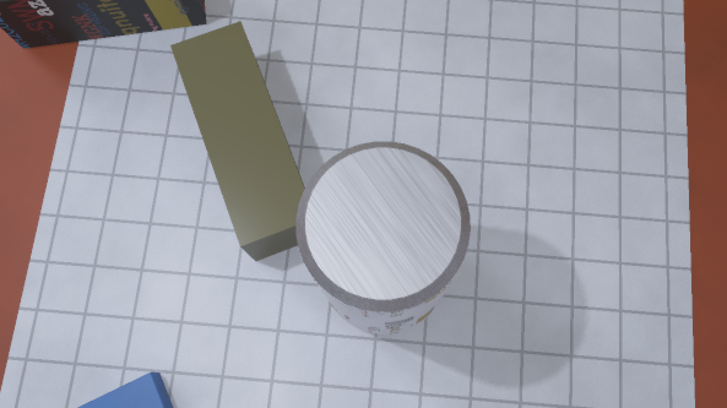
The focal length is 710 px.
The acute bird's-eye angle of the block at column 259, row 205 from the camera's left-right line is 69 deg.
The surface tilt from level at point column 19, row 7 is 90 deg.
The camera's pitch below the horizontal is 76 deg.
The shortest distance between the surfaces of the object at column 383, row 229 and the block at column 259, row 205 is 0.6cm.
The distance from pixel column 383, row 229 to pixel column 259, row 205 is 10.5cm.
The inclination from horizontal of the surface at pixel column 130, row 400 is 0 deg.
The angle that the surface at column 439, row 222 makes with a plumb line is 90 deg.
